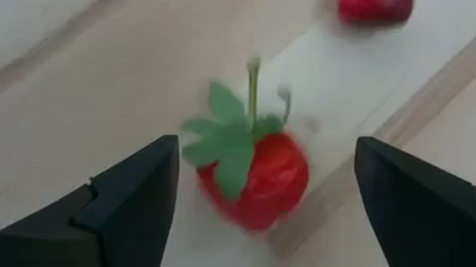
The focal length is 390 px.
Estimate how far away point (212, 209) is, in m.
0.128
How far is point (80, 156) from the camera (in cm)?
12.0
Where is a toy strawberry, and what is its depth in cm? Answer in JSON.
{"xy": [245, 154], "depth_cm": 10.5}
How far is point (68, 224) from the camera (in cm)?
6.0
